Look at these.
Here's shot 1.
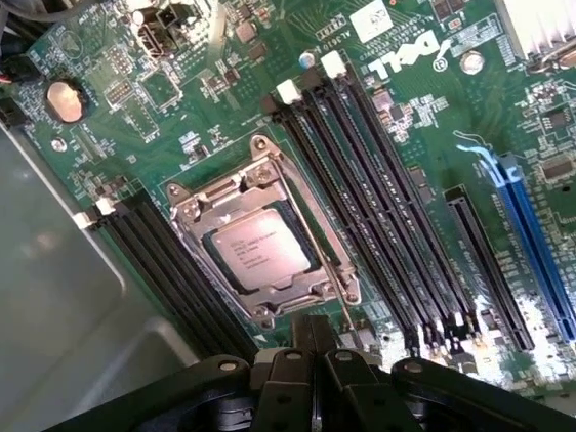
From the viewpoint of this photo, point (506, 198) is 16 centimeters away.
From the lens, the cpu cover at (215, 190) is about 20 centimeters away.
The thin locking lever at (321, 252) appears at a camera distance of 20 centimeters.
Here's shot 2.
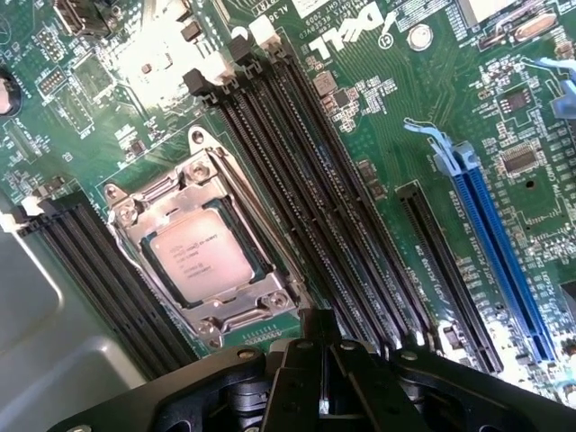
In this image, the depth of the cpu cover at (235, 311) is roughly 17 centimeters.
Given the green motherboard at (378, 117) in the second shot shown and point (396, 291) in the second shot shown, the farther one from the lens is point (396, 291) in the second shot shown.
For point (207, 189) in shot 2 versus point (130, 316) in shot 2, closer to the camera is point (207, 189) in shot 2.
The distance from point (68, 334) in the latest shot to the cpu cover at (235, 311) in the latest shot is 10 centimeters.
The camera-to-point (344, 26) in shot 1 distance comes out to 16 centimeters.
